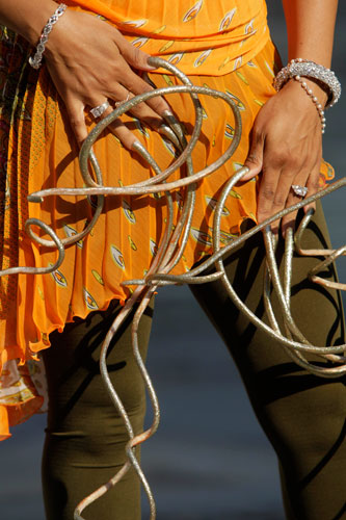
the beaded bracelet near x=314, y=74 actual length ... 0.2ft
